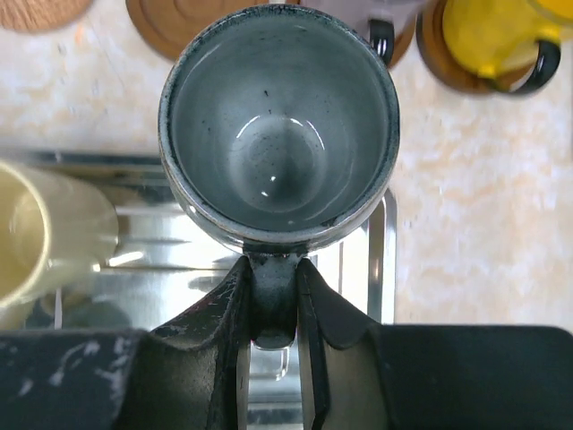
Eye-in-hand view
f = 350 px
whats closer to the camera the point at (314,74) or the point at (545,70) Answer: The point at (314,74) is closer.
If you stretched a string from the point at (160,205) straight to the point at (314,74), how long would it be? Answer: Straight line: 0.181 m.
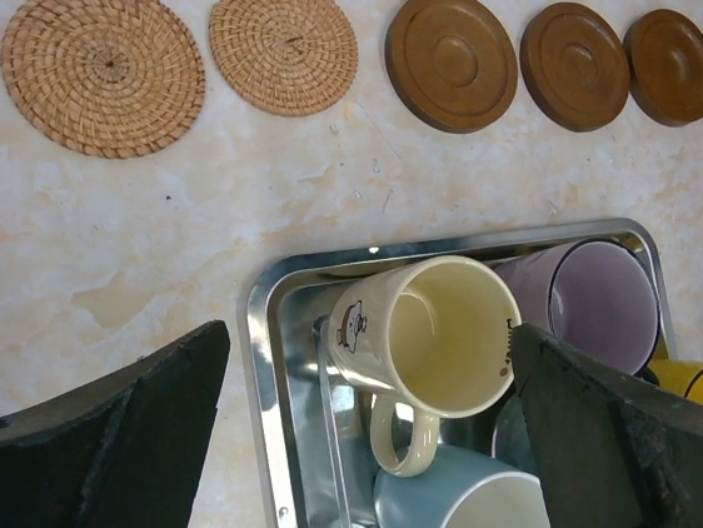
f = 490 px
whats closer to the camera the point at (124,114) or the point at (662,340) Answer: The point at (124,114) is closer.
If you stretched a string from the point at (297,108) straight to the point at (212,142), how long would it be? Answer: Straight line: 0.060 m.
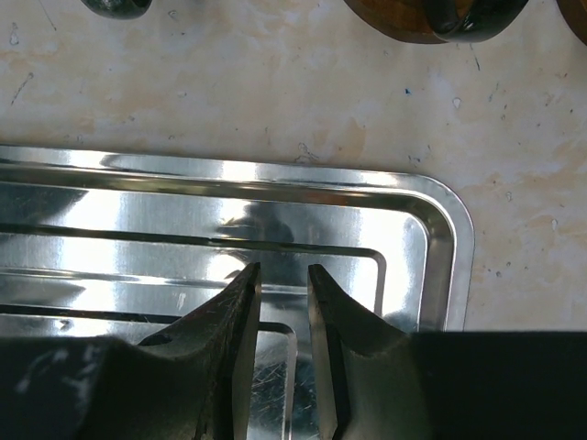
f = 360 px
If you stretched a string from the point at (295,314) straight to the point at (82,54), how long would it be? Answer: Straight line: 0.171 m.
